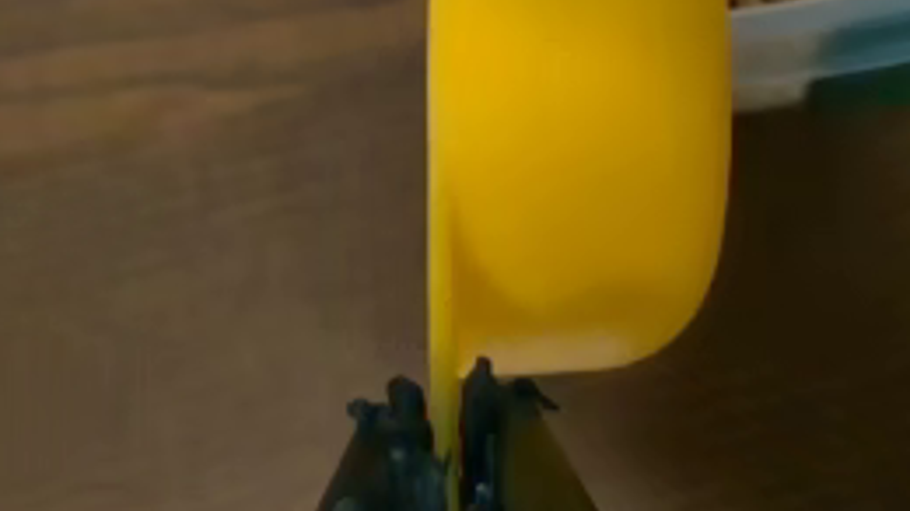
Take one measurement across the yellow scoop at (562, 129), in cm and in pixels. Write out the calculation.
Physical size ≈ 3.0 cm
Opposite edges: (428, 129), (729, 129)
Apparent size = 729 - 428 = 301 px
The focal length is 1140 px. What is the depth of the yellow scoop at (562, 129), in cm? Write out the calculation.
Depth = focal length * physical size / apparent size = 1140 * 3.0 / 301 = 11.4 cm
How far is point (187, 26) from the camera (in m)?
0.314
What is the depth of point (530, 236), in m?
0.106
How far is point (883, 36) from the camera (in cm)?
20.0
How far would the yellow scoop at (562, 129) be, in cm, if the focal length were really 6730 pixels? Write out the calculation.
Depth = focal length * physical size / apparent size = 6730 * 3.0 / 301 = 67.1 cm
